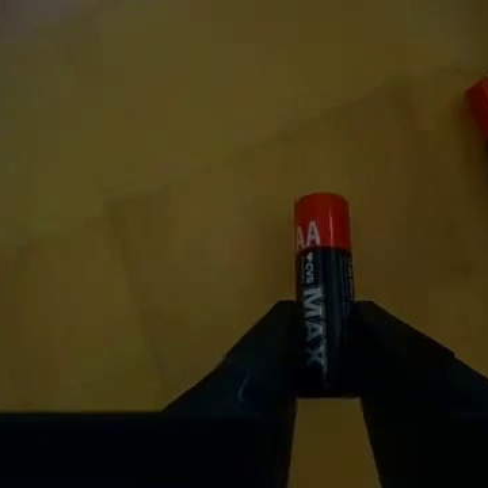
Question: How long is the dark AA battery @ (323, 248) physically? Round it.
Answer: 0.05 m

